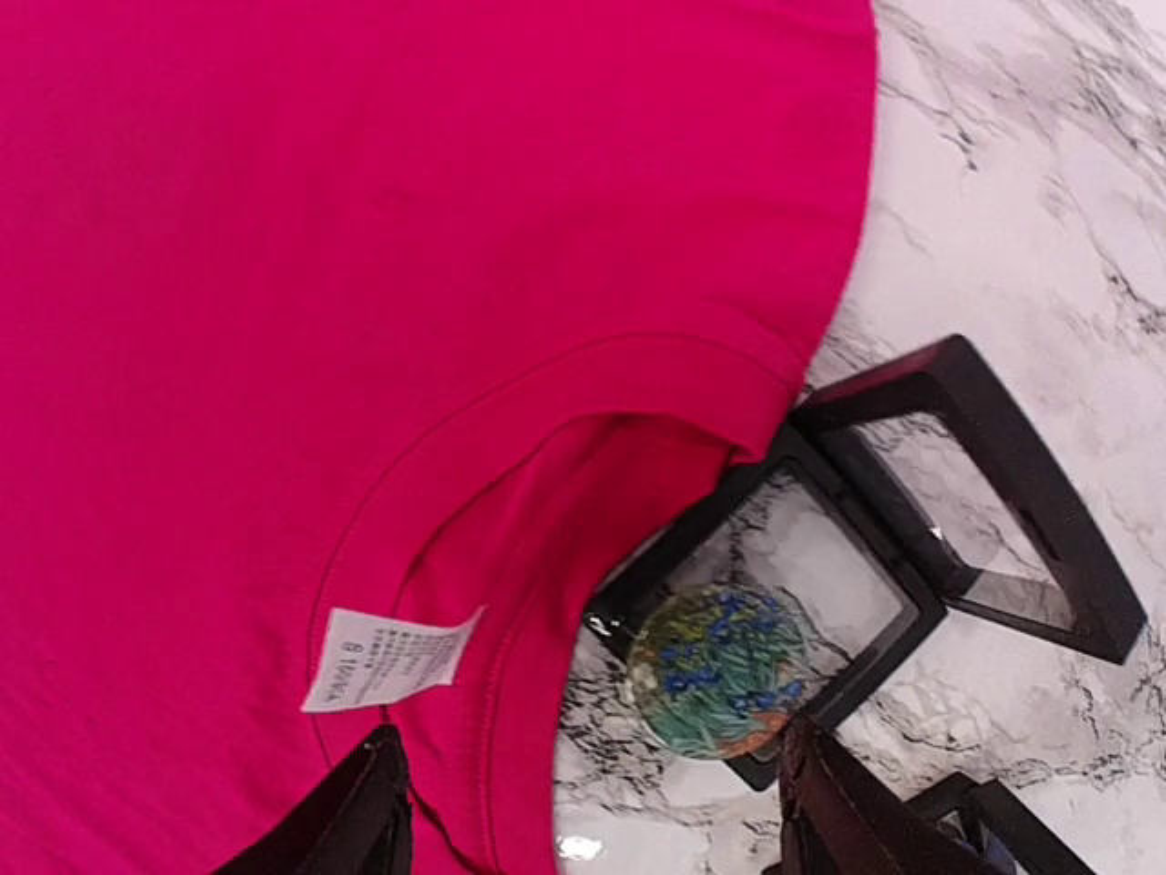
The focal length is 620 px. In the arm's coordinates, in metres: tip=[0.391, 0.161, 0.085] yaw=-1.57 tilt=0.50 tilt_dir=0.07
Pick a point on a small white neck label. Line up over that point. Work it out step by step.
Small white neck label: pixel (378, 660)
Going straight down, the gripper lands at: (600, 656)
Offset right in the image: about -0.042 m
Offset up in the image: about 0.011 m
Image right, in the arm's axes = (cos(yaw), sin(yaw)) = (cos(-1.57), sin(-1.57)) = (0.001, -1.000)
Image up, in the arm's axes = (-sin(yaw), cos(yaw)) = (1.000, 0.001)
Move = offset right * image right + offset up * image up = -0.042 * (0.001, -1.000) + 0.011 * (1.000, 0.001) = (0.011, 0.042) m
Target = tip + move = (0.391, 0.161) + (0.011, 0.042) = (0.402, 0.203) m
Distance to move = sqrt(0.011^2 + 0.042^2) = 0.043 m
Lined up before moving (within 0.02 m)? 0.043 >= 0.02, so no
